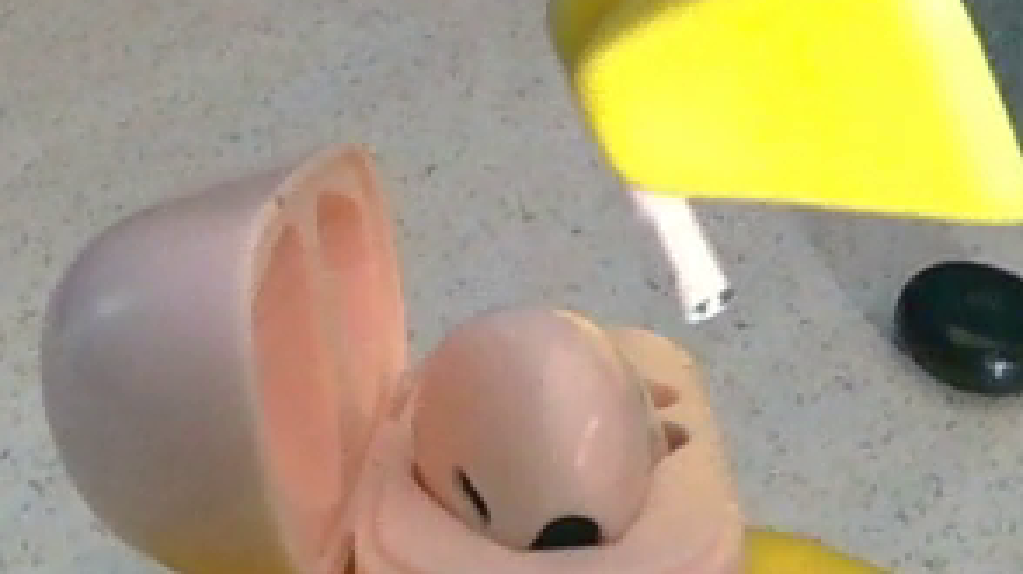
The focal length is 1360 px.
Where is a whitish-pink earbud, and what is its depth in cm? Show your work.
Pixel: (537, 447)
Opposite edges: (412, 427), (659, 427)
Size in pixels = 659 − 412 = 247 px
True size ≈ 1.3 cm
Distance = focal length × true size / size in pixels = 1360 × 1.3 / 247 = 7.2 cm
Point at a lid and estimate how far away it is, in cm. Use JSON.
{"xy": [220, 342], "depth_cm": 6.2}
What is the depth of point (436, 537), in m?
0.07
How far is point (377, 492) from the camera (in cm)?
7.1
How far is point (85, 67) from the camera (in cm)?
53.4
